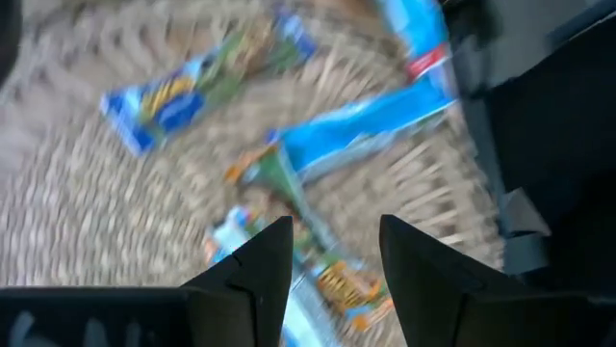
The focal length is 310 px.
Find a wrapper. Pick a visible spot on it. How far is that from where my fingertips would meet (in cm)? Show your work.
Where the fingertips would meet: pixel (339, 231), depth: about 11.0 cm
Wrapper: pixel (152, 109), depth: about 20.6 cm
Forward = object depth - fingertip depth = 20.6 - 11.0 = 9.6 cm
Right of the fingertips: about -11.5 cm
Down from the fingertips: about -6.4 cm
Distance = sqrt(forward^2 + right^2 + down^2) = sqrt(9.6^2 + (-11.5)^2 + (-6.4)^2) = 16.3 cm
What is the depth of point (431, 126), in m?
0.246
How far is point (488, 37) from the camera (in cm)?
23.3
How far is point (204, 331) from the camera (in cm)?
3.9
